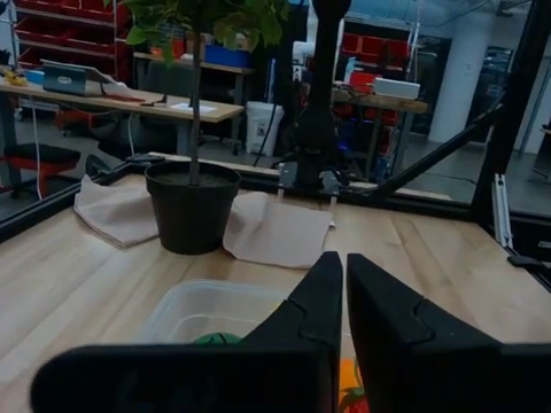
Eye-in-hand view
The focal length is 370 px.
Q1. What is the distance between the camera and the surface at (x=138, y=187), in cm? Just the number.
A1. 71.1

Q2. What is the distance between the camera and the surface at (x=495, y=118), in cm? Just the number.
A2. 67.2

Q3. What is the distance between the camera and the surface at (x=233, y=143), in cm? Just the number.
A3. 434.6

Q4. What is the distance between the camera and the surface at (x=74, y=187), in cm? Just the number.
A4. 63.2

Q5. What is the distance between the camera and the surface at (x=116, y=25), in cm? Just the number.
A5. 443.4

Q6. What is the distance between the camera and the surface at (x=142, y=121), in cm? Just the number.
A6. 264.6

